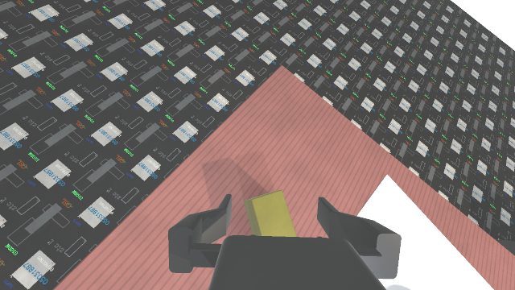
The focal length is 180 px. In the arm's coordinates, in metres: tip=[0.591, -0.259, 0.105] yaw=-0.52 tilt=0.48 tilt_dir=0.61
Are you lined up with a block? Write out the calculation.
Block: pixel (269, 215)
Where the gripper would land: (243, 206)
Error right in the picture ≈ 0.028 m
Error up in the picture ≈ -0.011 m
Picture right, in the arm's axes = (cos(yaw), sin(yaw)) = (cos(-0.52), sin(-0.52)) = (0.868, -0.497)
Picture up, in the arm's axes = (-sin(yaw), cos(yaw)) = (0.497, 0.868)
Move = error right × picture right + error up × picture up = 0.028 × (0.868, -0.497) + (-0.011) × (0.497, 0.868) = (0.019, -0.023) m
New position = tip + move = (0.591, -0.259) + (0.019, -0.023) = (0.610, -0.282) m
Distance to move = √(0.019² + (-0.023)²) = 0.030 m
Lined up (within 0.02 m)? 0.030 ≥ 0.02, so no
